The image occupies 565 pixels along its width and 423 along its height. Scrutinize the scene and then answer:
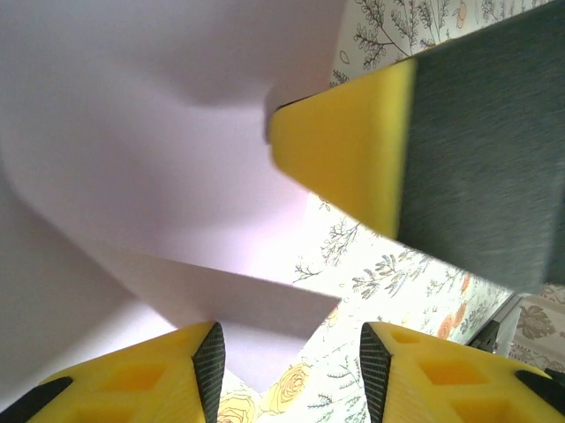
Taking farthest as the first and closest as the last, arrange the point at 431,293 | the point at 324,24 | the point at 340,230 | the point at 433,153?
the point at 431,293
the point at 340,230
the point at 324,24
the point at 433,153

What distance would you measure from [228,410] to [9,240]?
10.6cm

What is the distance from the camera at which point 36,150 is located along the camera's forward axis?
0.076 meters

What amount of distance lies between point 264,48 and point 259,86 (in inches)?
0.47

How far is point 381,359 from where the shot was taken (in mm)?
74

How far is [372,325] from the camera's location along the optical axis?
85 millimetres

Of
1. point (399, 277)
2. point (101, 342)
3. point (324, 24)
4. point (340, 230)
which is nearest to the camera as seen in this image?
point (101, 342)

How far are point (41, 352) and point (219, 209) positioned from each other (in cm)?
6.1

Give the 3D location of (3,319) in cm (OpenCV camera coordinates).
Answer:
(-6.5, 2.5, 7.9)

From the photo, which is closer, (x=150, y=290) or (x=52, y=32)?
(x=52, y=32)

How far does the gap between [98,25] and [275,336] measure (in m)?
0.128

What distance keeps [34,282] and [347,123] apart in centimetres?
8.2

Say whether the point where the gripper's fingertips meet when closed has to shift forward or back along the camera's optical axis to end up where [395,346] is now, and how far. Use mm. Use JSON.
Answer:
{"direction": "back", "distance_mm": 19}

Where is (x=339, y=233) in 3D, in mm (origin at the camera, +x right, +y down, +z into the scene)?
(26, 10, 166)

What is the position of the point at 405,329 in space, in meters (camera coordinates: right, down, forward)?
(0.029, 0.029, 0.083)

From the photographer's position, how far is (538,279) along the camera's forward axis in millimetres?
64

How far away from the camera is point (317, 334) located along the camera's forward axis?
0.569 feet

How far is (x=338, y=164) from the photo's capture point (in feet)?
0.245

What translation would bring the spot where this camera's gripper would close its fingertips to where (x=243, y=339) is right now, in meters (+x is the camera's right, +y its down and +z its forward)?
(-0.019, 0.017, 0.043)

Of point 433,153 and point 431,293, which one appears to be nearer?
point 433,153

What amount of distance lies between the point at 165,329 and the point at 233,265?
3.0cm

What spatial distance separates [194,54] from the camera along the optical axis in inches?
3.75

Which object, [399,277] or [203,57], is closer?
[203,57]

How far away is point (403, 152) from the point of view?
0.207 ft

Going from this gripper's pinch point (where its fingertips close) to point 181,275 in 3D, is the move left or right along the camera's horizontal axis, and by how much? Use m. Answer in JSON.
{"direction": "left", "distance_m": 0.035}

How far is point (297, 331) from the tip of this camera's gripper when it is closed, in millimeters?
72

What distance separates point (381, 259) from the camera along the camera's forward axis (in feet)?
0.665
